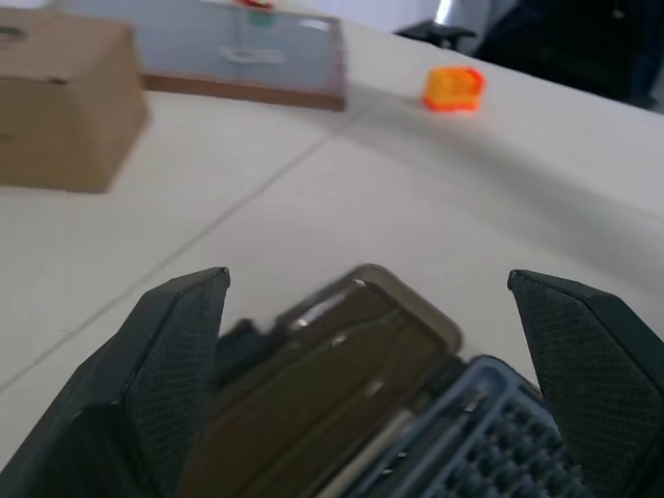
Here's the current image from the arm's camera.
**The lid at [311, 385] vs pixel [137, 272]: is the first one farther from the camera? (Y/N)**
N

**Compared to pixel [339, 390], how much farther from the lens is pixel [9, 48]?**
3.0 in

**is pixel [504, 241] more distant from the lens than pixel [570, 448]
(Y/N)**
Y

